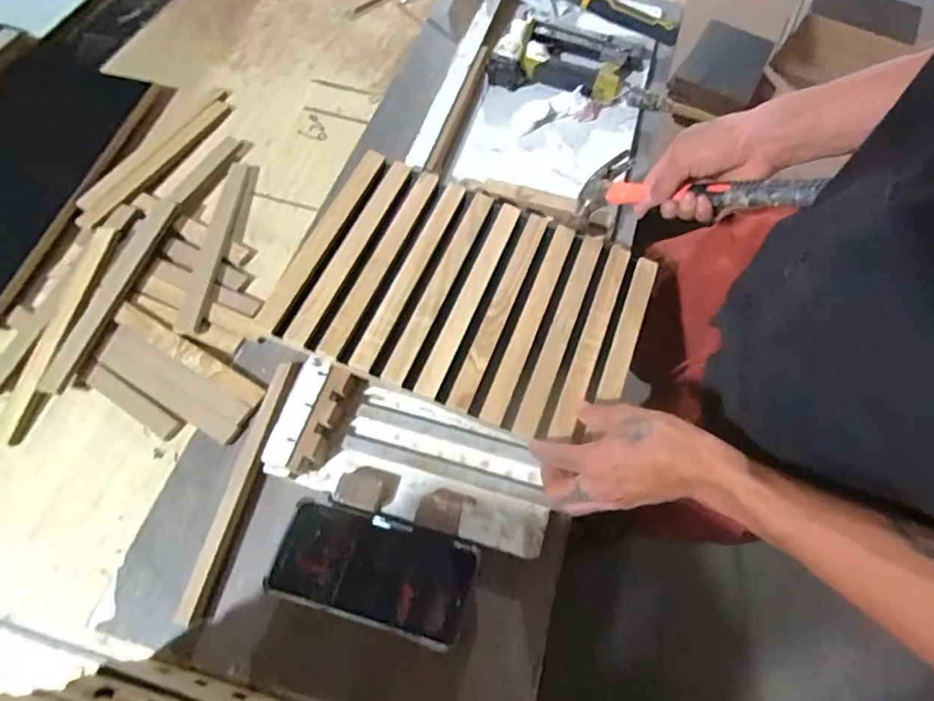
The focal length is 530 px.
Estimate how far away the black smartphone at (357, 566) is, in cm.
43.7
